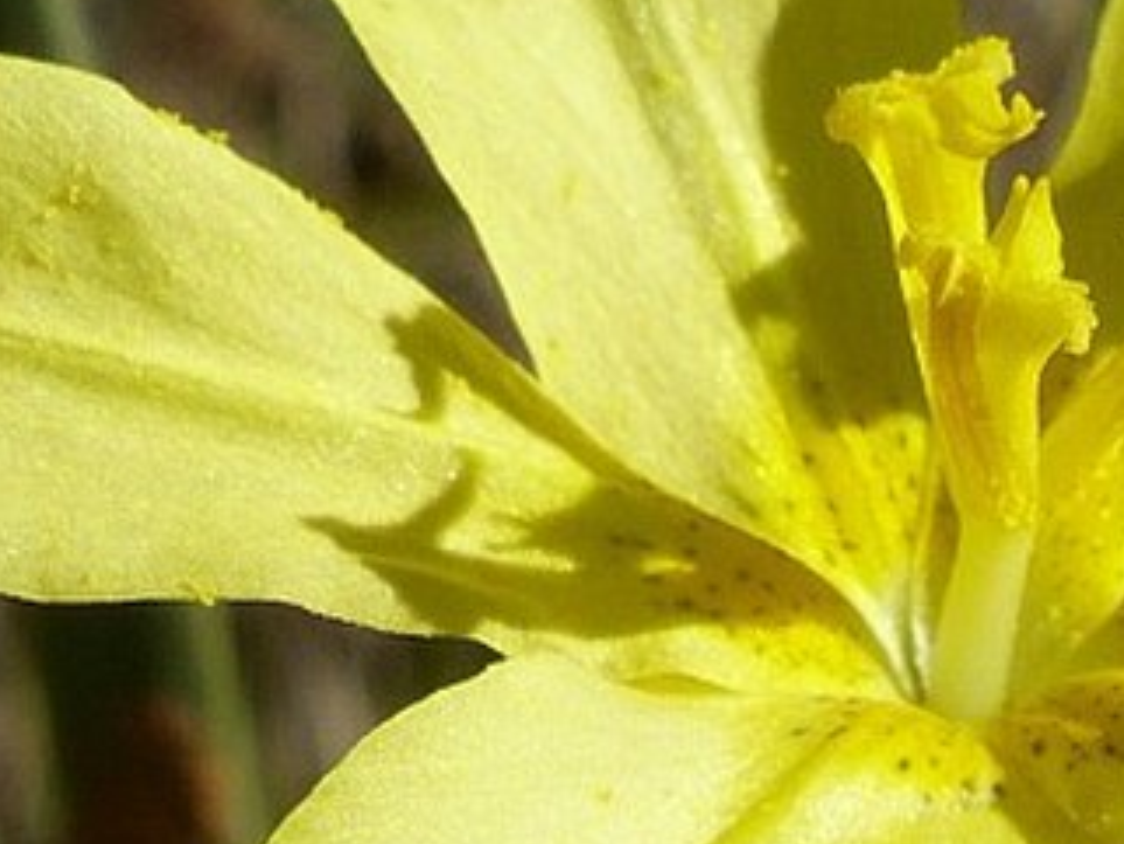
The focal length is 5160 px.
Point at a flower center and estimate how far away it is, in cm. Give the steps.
Pixel: (1038, 320)
Edges: (989, 712), (1010, 54)
Size in the image = √((1010 − 989)² + (712 − 54)²) = 658 px
Actual size ≈ 1.3 cm
Distance = focal length × actual size ÷ size in the image = 5160 × 1.3 ÷ 658 = 10.2 cm
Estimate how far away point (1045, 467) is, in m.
0.10
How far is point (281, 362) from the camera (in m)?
0.09
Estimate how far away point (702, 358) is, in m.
0.10
